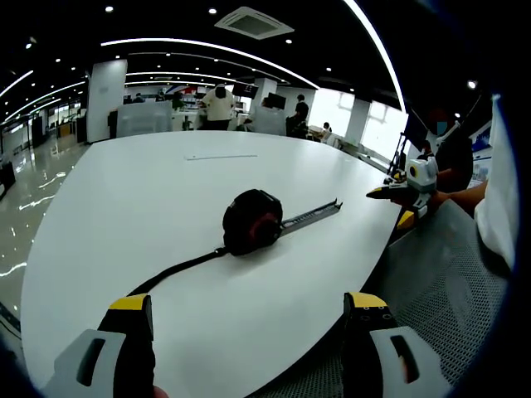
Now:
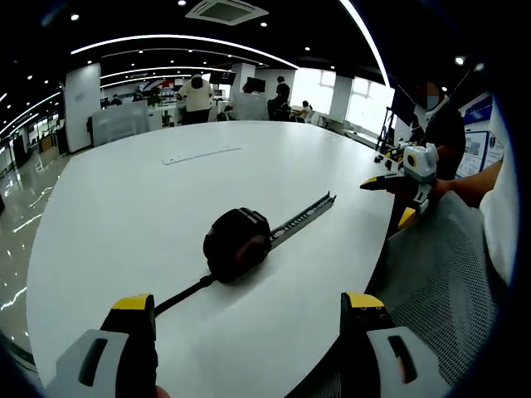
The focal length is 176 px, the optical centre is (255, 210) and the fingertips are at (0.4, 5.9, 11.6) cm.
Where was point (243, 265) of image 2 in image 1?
[255, 242]
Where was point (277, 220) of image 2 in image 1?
[287, 215]
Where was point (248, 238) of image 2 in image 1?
[264, 213]
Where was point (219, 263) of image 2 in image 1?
[234, 235]
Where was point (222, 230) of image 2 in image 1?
[242, 204]
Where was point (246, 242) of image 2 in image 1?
[262, 216]
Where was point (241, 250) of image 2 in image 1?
[256, 224]
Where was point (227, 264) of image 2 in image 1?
[241, 237]
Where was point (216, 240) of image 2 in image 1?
[235, 213]
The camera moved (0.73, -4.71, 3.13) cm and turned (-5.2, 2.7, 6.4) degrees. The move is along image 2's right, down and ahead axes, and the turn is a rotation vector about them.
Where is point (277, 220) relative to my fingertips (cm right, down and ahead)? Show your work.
In image 1: (287, 215)
Lens distortion: small
With the camera's turn undone = (287, 215) rotated by (5.2, -2.7, -6.4) degrees = (278, 196)
Shift in y = 196 − 220 = -24 px
Pixels from centre = 196 − 210 = -14 px
Depth = (focal length × move down − pixels from centre × move ahead) / shift = (176 × (-4.71) − (-14) × 3.13) / (-24) = (-828.96 − (-43.82)) / (-24) = -785.14 / (-24) = 32.7 cm
Right of the camera = (x − centre x) × depth / focal length = (277 − 255) × 32.7 / 176 = 4.1 cm
Down from the camera = (y − centre y) × depth / focal length = (220 − 210) × 32.7 / 176 = 1.9 cm
Offset = (right, down, depth) − fingertips = (4.1, 1.9, 32.7) − (0.4, 5.9, 11.6) = (3.7, -4.0, 21.1) cm
If I closed now, would that point be between the fingertips? no
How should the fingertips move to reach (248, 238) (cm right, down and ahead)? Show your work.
In image 1: (264, 213)
Lens distortion: small
With the camera's turn undone = (264, 213) rotated by (5.2, -2.7, -6.4) degrees = (255, 196)
Shift in y = 196 − 238 = -42 px
Pixels from centre = 196 − 210 = -14 px
Depth = (focal length × move down − pixels from centre × move ahead) / shift = (176 × (-4.71) − (-14) × 3.13) / (-42) = (-828.96 − (-43.82)) / (-42) = -785.14 / (-42) = 18.7 cm
Right of the camera = (x − centre x) × depth / focal length = (248 − 255) × 18.7 / 176 = -0.7 cm
Down from the camera = (y − centre y) × depth / focal length = (238 − 210) × 18.7 / 176 = 3.0 cm
Offset = (right, down, depth) − fingertips = (-0.7, 3.0, 18.7) − (0.4, 5.9, 11.6) = (-1.1, -2.9, 7.1) cm
If I closed now, would that point be between the fingertips? no
